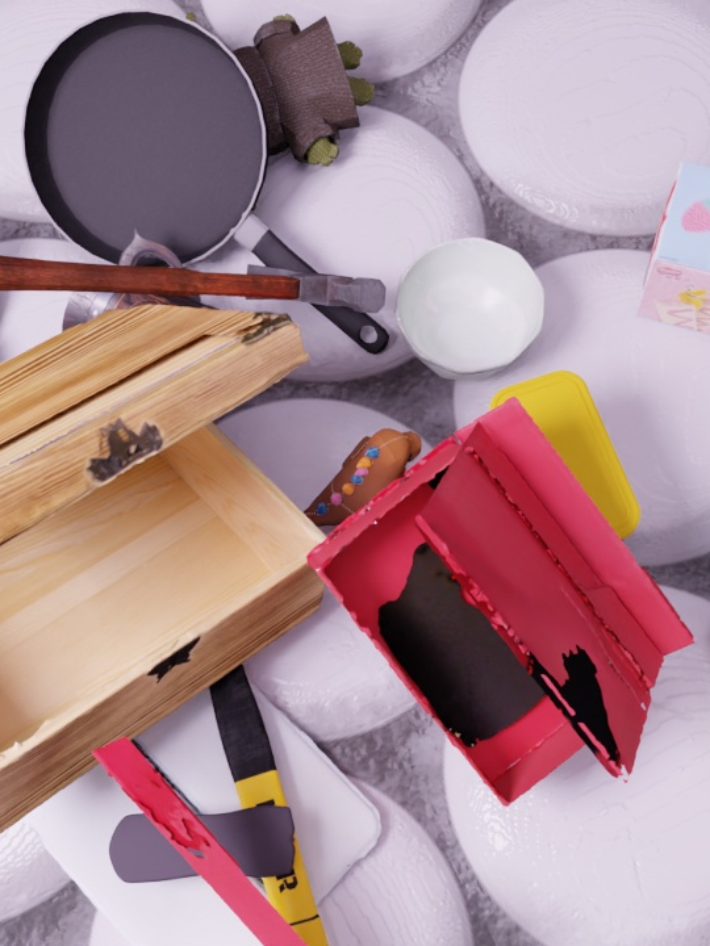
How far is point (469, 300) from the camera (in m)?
0.928
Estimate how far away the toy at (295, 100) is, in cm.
102.9
